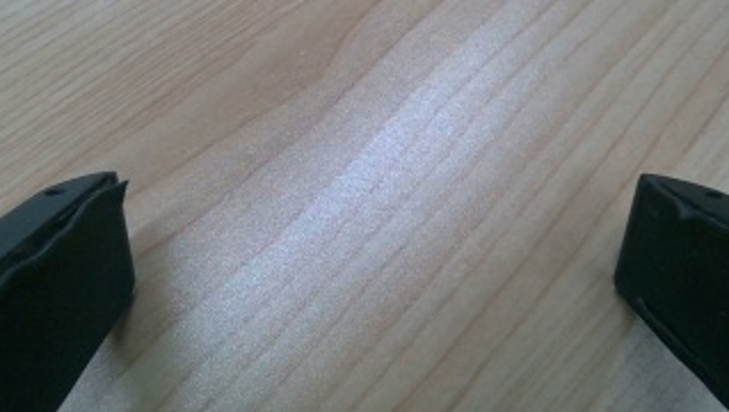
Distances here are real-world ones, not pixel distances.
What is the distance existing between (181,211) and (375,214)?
0.04 metres

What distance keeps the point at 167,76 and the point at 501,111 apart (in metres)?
0.08

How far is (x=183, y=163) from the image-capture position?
4.13 inches

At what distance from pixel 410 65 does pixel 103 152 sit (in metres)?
0.07

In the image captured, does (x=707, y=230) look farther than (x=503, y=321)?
No

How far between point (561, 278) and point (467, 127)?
0.04 metres

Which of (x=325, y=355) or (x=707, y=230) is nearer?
(x=707, y=230)

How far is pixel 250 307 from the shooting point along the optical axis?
0.09 m

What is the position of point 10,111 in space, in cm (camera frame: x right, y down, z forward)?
(-8.0, -2.1, 10.7)

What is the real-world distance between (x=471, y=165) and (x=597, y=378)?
0.155 feet

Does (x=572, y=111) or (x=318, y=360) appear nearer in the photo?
(x=318, y=360)

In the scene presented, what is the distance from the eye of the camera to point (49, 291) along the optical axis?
63 millimetres

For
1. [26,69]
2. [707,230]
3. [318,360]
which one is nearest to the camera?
[707,230]

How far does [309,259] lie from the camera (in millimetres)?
98

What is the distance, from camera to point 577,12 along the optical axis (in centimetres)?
12.6

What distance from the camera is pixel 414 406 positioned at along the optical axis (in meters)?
0.09

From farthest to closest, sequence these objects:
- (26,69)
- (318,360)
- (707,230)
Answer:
(26,69), (318,360), (707,230)

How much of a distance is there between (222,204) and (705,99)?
112 millimetres

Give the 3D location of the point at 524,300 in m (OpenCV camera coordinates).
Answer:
(0.031, 0.018, 0.097)

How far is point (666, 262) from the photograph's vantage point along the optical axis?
78 millimetres

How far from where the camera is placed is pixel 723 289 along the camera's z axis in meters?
0.07

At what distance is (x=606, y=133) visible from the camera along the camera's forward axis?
113 mm

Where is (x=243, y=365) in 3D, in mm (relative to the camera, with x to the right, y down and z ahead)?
(-22, 29, 90)
